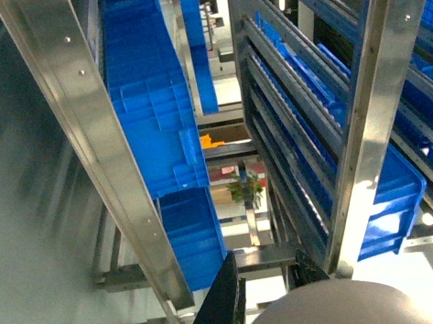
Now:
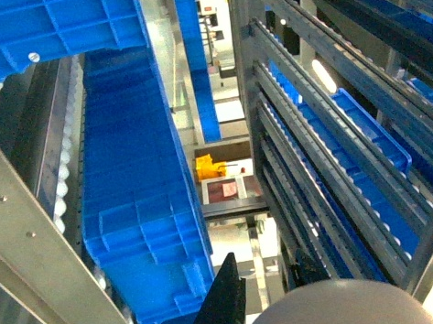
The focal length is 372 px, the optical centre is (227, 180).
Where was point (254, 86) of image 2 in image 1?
[244, 40]
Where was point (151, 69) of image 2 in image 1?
[155, 4]
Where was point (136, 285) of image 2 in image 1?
[145, 149]
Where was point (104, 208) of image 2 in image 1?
[124, 83]
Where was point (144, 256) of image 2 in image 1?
[151, 122]
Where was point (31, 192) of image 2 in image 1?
[83, 39]
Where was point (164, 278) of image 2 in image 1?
[165, 145]
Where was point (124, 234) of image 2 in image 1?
[138, 100]
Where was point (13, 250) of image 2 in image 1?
[67, 85]
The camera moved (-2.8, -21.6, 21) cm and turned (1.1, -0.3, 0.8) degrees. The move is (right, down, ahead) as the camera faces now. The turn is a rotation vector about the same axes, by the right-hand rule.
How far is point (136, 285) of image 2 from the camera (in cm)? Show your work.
Same point in image 1: (145, 149)
Lens distortion: small
Without the rotation = (145, 149) rotated by (-1.1, 0.3, -0.8) degrees = (147, 157)
Shift in y = 157 - 285 = -128 px
Pixels from centre = 157 - 180 = -23 px
Depth = (focal length × move down - pixels from centre × move ahead) / shift = (372 × (-21.6) - (-23) × 21) / (-128) = (-8035.2 - (-483)) / (-128) = -7552.2 / (-128) = 59.0 cm
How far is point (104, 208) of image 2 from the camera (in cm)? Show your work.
Same point in image 1: (124, 83)
Lens distortion: small
Without the rotation = (124, 83) rotated by (-1.1, 0.3, -0.8) degrees = (125, 92)
Shift in y = 92 - 208 = -116 px
Pixels from centre = 92 - 180 = -88 px
Depth = (focal length × move down - pixels from centre × move ahead) / shift = (372 × (-21.6) - (-88) × 21) / (-116) = (-8035.2 - (-1848)) / (-116) = -6187.2 / (-116) = 53.3 cm
